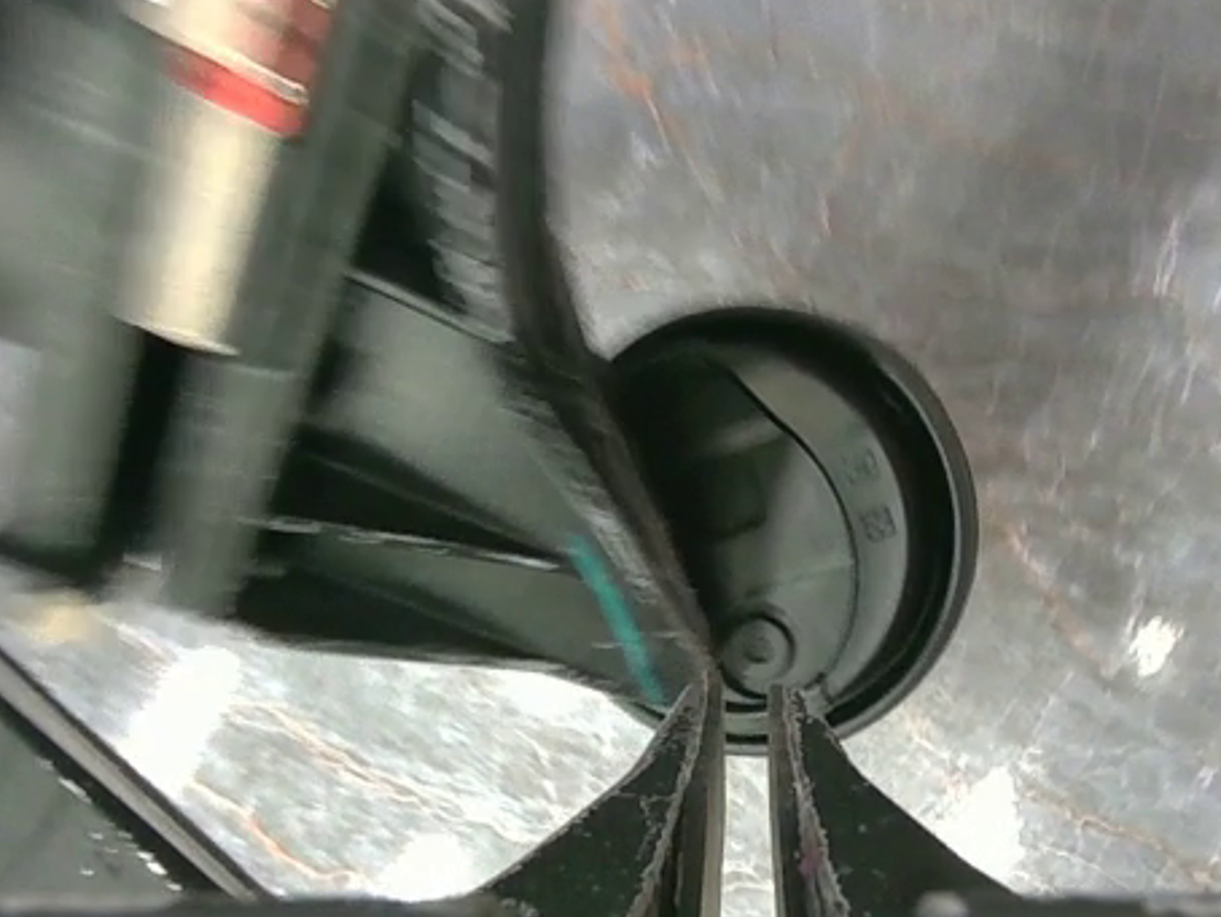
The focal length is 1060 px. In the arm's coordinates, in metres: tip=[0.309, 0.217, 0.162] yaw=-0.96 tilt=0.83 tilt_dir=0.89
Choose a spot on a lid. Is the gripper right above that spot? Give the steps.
Lid: at (845, 523)
Where the gripper would land: (745, 711)
Error right in the picture: about 0.006 m
Error up in the picture: about 0.025 m
Picture right, in the arm's axes = (cos(yaw), sin(yaw)) = (cos(-0.96), sin(-0.96)) = (0.574, -0.819)
Picture up, in the arm's axes = (-sin(yaw), cos(yaw)) = (0.819, 0.574)
Move = error right * picture right + error up * picture up = 0.006 * (0.574, -0.819) + 0.025 * (0.819, 0.574) = (0.024, 0.009) m
New position = tip + move = (0.309, 0.217) + (0.024, 0.009) = (0.333, 0.226) m
Length of the move = sqrt(0.024^2 + 0.009^2) = 0.026 m
Lined up (within 0.02 m)? 0.026 >= 0.02, so no
